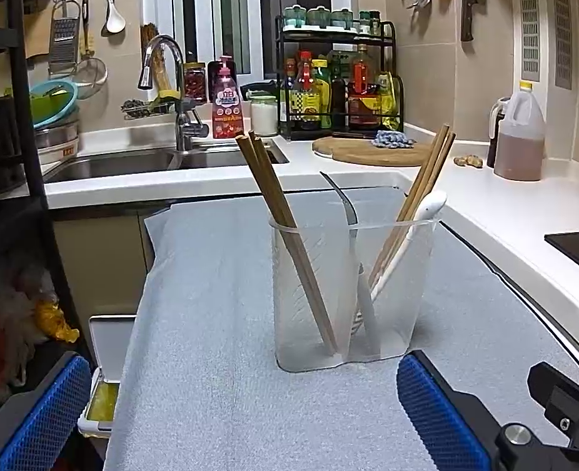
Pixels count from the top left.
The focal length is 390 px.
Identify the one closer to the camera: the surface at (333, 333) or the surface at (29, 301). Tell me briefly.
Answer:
Looks like the surface at (333, 333).
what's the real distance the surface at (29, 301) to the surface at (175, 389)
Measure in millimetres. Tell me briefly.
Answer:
Roughly 683 millimeters in a straight line.
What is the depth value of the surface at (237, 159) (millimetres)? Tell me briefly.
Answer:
I'd estimate 1155 millimeters.
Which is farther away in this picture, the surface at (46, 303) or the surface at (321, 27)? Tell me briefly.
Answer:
That would be the surface at (321, 27).
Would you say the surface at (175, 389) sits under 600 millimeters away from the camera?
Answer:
yes
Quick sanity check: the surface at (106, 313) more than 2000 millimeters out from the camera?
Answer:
no
